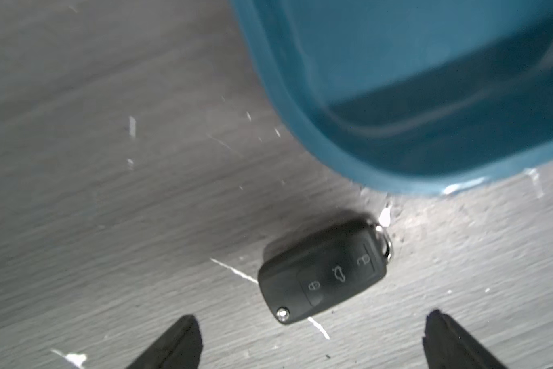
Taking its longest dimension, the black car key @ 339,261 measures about 0.069 metres.
